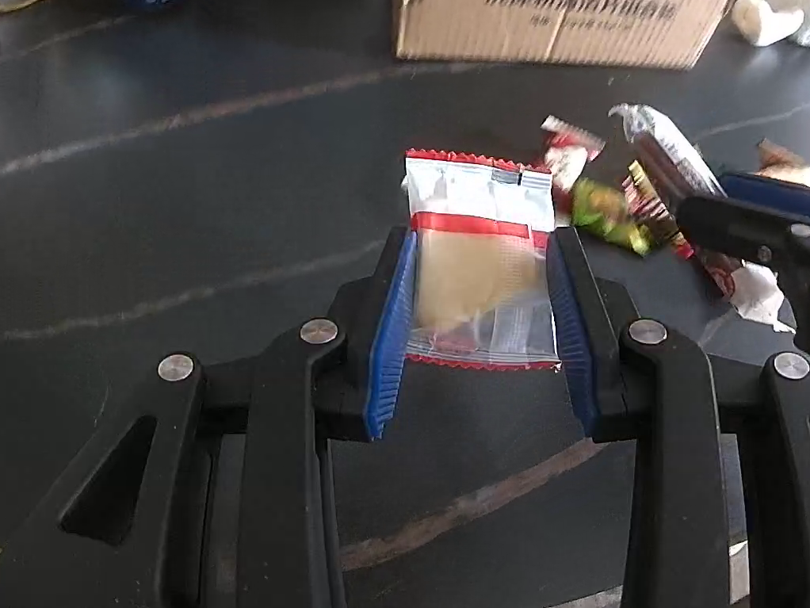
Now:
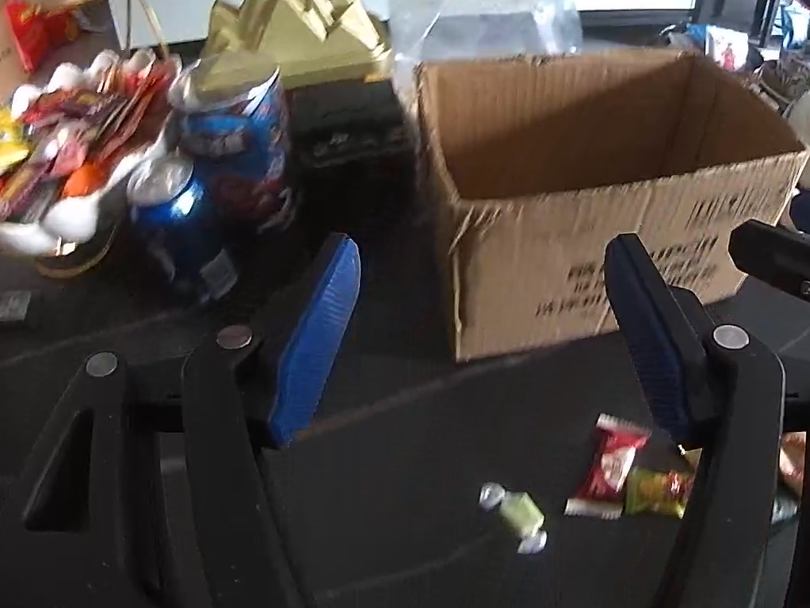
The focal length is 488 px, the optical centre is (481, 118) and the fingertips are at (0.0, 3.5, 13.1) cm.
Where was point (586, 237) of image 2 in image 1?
out of view
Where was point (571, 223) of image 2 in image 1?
out of view
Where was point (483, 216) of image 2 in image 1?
out of view
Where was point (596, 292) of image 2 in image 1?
out of view
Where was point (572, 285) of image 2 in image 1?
out of view
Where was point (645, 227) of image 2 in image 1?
out of view
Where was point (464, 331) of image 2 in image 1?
[411, 8]
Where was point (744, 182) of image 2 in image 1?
out of view
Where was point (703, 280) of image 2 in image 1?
[661, 21]
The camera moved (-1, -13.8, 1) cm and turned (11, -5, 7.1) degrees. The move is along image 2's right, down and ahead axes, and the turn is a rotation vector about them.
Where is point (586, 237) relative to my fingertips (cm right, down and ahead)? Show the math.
In image 1: out of view, so can't triangulate
Depth ≈ 24.4 cm
Right of the camera ≈ 5.5 cm
Down from the camera ≈ 6.2 cm
Offset = (right, down, depth) - fingertips = (5.5, 6.2, 24.4) - (0.0, 3.5, 13.1) = (5.5, 2.7, 11.3) cm
If I closed now, would that point be between the fingertips? no
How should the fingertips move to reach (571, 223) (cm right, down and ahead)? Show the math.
In image 1: out of view, so can't triangulate
Depth ≈ 23.5 cm
Right of the camera ≈ 4.5 cm
Down from the camera ≈ 5.2 cm
Offset = (right, down, depth) - fingertips = (4.5, 5.2, 23.5) - (0.0, 3.5, 13.1) = (4.5, 1.7, 10.4) cm
If I closed now, would that point be between the fingertips? no
